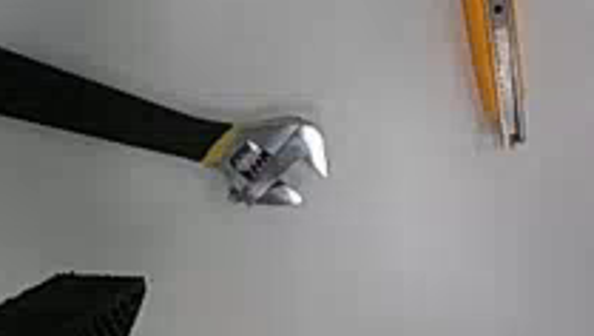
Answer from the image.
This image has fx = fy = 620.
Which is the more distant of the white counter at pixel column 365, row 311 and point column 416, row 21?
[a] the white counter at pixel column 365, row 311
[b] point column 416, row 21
a
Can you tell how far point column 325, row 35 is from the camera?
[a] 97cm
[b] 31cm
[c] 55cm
b
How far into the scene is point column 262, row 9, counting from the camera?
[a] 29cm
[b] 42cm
a
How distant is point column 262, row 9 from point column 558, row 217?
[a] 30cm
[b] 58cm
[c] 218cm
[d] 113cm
a
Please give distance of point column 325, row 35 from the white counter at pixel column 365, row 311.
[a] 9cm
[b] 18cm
b
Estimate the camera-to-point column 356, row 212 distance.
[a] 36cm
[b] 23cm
a
